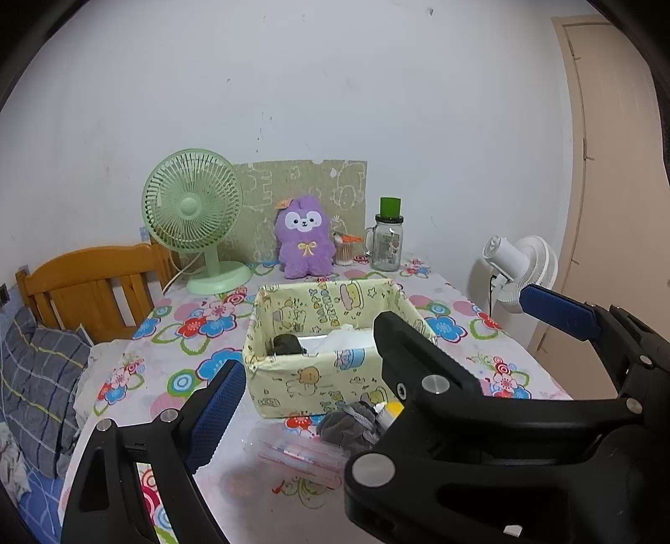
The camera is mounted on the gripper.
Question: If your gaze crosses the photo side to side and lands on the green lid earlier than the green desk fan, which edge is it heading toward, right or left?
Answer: left

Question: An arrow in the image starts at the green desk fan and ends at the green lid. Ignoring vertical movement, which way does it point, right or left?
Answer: right

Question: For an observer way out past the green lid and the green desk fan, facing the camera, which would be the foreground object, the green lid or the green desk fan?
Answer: the green lid

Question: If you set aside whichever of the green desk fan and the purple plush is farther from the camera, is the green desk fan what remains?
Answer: yes

